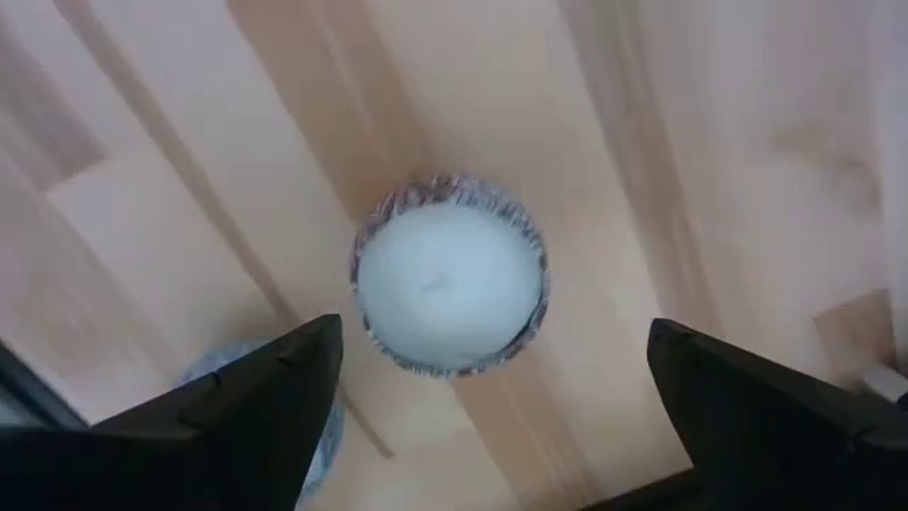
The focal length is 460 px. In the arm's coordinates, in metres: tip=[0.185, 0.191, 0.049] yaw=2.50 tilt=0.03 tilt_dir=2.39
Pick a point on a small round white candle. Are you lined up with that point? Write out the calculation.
Small round white candle: pixel (447, 293)
Going straight down, the gripper lands at: (489, 291)
Gap right in the picture ≈ -0.012 m
Gap up in the picture ≈ 0.000 m
Picture right, in the arm's axes = (cos(yaw), sin(yaw)) = (cos(2.50), sin(2.50)) = (-0.801, 0.598)
Picture up, in the arm's axes = (-sin(yaw), cos(yaw)) = (-0.598, -0.801)
Move = gap right × picture right + gap up × picture up = -0.012 × (-0.801, 0.598) + 0.000 × (-0.598, -0.801) = (0.010, -0.007) m
Goal = tip + move = (0.185, 0.191) + (0.010, -0.007) = (0.195, 0.184) m
Length of the move = √(0.010² + (-0.007)²) = 0.012 m
Lined up (within 0.02 m)? 0.012 < 0.02, so yes
